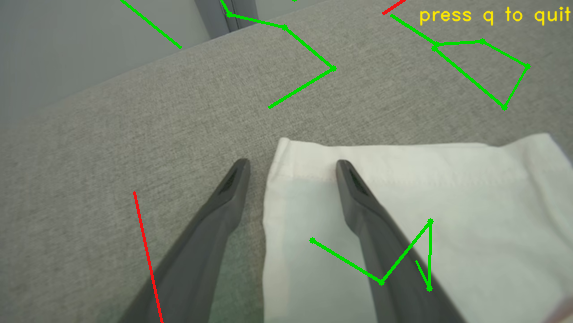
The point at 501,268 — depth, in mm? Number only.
90
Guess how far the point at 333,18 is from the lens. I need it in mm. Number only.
159
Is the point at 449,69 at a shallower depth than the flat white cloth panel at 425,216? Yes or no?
No
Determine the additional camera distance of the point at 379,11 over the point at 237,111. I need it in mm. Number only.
34
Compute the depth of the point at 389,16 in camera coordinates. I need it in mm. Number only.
159
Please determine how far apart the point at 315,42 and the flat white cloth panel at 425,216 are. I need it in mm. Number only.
124
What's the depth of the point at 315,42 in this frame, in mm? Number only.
149
